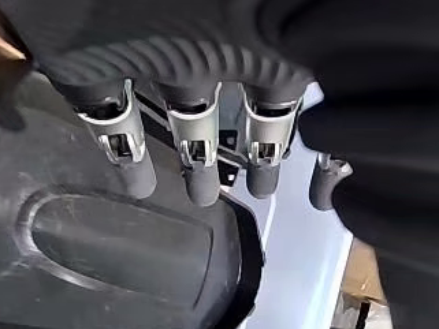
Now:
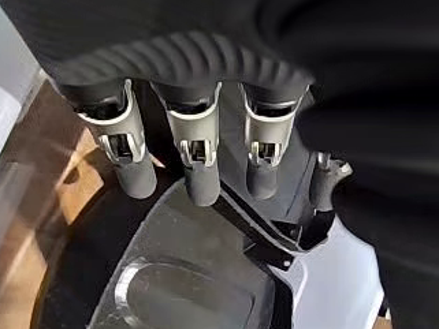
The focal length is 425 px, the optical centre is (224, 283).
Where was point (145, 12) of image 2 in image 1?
on the gripper
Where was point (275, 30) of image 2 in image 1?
on the gripper
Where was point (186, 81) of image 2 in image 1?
on the gripper
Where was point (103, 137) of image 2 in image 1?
on the gripper
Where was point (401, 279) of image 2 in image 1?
on the gripper
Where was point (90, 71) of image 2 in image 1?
on the gripper
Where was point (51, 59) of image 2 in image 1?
on the gripper
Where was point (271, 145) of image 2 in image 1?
on the gripper
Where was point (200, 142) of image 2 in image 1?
on the gripper
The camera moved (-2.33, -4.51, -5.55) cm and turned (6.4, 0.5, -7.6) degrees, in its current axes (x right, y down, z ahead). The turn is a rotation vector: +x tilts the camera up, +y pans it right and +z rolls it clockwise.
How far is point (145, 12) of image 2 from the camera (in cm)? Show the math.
Same point in image 1: it moves with the camera, so can't triangulate
Estimated depth ≈ 7.1 cm
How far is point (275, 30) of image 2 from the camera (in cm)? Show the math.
Same point in image 1: it moves with the camera, so can't triangulate
Estimated depth ≈ 6.1 cm
